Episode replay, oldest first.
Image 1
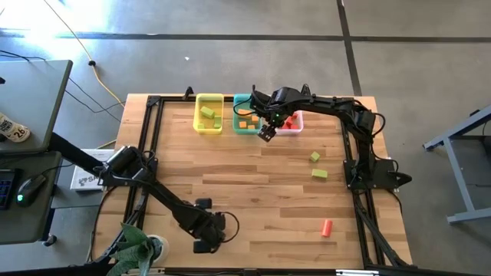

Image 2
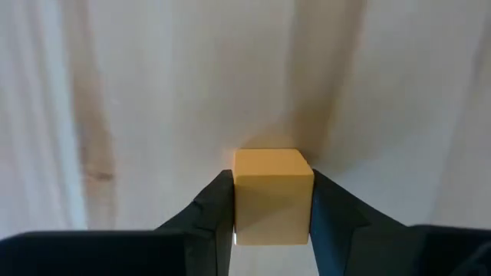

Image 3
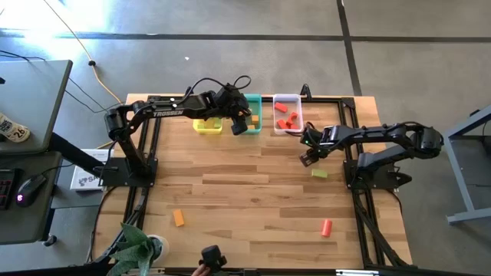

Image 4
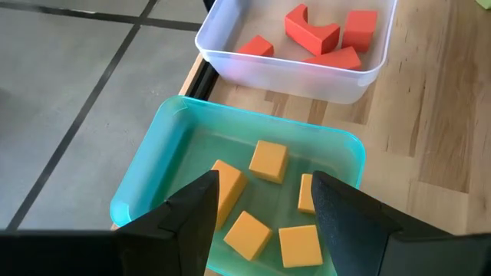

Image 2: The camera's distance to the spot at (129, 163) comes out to 11.1 cm.
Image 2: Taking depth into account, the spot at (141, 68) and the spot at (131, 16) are 2.0 cm apart.
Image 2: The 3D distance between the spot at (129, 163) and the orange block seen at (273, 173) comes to 6.7 cm.
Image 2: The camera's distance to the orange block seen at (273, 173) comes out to 8.6 cm.
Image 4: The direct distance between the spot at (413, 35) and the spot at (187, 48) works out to 147.6 cm.
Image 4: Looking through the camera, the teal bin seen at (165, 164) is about 26.1 cm away.
